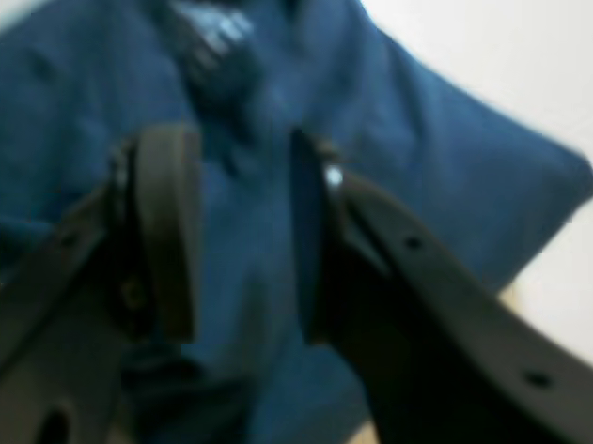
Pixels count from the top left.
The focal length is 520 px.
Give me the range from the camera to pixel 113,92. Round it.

20 cm

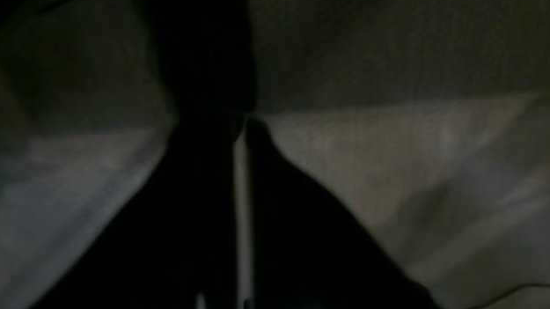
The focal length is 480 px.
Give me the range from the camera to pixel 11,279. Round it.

103 cm

